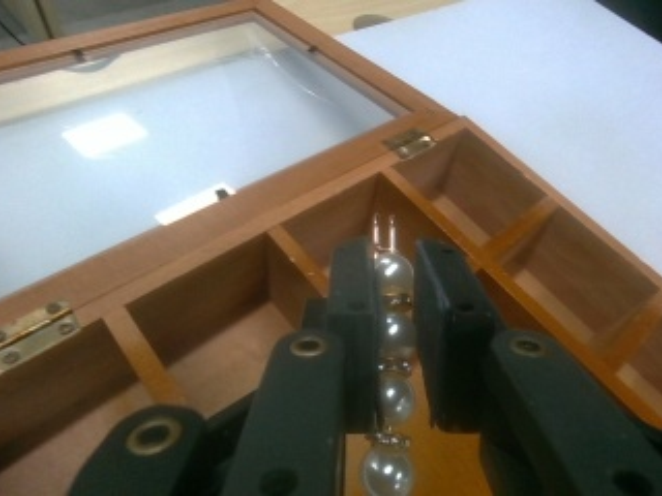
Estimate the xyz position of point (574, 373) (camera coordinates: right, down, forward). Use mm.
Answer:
(35, 18, 63)

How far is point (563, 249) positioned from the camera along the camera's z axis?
0.725 ft

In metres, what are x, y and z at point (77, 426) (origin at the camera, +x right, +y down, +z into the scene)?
(-0.096, 0.068, 0.174)

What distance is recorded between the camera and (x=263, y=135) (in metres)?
0.277

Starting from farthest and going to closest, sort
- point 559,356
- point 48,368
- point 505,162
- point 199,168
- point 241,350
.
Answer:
1. point 199,168
2. point 505,162
3. point 241,350
4. point 48,368
5. point 559,356

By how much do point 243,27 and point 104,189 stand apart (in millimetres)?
147

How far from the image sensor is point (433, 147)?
0.226 meters

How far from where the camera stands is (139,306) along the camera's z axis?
0.159 metres

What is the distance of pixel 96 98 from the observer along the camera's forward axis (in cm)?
27.1

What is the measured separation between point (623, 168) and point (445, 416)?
322 mm

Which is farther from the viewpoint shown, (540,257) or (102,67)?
(102,67)

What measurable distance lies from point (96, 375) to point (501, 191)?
205mm

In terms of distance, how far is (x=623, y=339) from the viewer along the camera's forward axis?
0.175m

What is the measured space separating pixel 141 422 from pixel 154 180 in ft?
0.680

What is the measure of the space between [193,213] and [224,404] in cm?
7.9

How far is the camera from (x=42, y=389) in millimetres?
155

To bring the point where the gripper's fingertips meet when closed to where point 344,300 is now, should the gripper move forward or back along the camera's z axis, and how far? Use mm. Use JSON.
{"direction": "back", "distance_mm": 32}

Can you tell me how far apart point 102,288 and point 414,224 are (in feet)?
0.422

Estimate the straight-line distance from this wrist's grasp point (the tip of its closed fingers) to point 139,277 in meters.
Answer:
0.095

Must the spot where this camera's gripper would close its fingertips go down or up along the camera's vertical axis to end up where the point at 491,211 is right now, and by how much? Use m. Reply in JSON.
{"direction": "up", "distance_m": 0.028}

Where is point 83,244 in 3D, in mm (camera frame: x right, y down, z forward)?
(-118, -1, 219)

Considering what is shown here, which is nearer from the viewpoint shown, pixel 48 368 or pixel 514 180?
pixel 48 368

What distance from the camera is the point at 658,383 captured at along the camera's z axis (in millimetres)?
211

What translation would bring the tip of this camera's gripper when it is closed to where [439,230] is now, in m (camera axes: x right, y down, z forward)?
(0.033, -0.015, 0.082)

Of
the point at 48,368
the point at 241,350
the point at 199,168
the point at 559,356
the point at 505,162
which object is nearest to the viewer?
the point at 559,356

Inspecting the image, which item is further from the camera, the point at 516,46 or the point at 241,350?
the point at 516,46

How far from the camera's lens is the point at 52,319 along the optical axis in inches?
5.80
